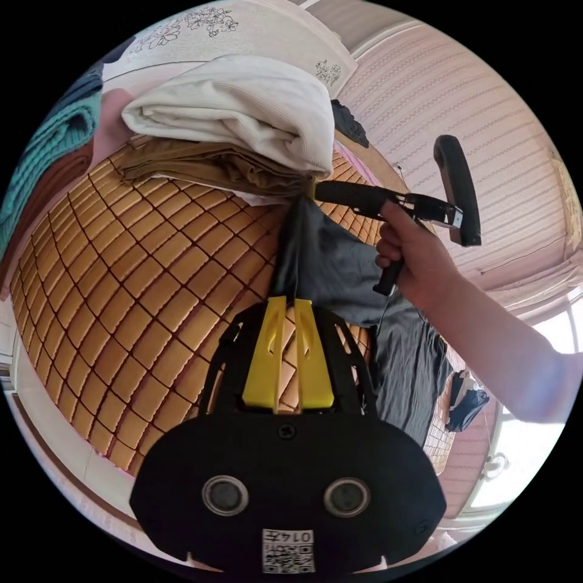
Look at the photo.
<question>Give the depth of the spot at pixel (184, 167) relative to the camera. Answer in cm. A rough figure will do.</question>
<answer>about 14cm</answer>
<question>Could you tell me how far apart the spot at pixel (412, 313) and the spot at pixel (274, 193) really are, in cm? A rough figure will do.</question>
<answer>about 45cm</answer>
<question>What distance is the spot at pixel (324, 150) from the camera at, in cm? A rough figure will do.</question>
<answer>about 17cm</answer>
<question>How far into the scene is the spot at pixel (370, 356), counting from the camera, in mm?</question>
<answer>about 271mm</answer>
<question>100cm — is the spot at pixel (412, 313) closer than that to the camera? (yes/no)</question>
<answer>yes</answer>
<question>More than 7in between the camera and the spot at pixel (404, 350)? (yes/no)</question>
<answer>yes</answer>
